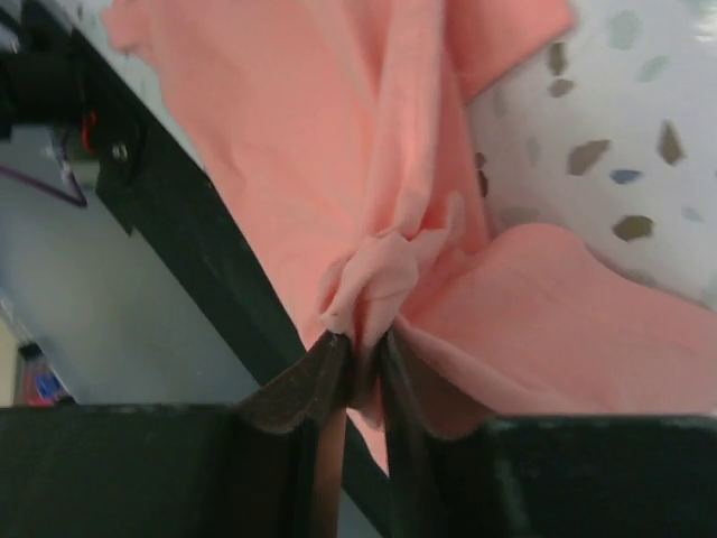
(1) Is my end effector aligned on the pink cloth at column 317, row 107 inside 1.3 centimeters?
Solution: no
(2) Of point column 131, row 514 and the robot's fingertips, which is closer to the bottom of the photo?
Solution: point column 131, row 514
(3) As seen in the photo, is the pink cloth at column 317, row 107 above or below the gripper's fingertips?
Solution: above
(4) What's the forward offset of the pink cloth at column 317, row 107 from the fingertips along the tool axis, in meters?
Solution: 0.167 meters
